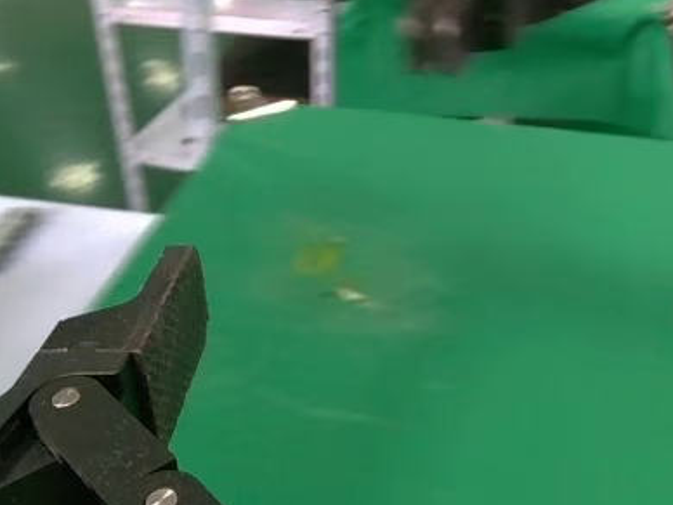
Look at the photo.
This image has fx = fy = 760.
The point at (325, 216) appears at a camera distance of 69.5 centimetres.
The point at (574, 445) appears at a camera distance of 48.9 centimetres.
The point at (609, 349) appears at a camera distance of 55.8 centimetres.
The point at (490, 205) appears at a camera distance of 70.9 centimetres.
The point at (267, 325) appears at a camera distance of 58.1 centimetres.
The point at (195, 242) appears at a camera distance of 66.3 centimetres.
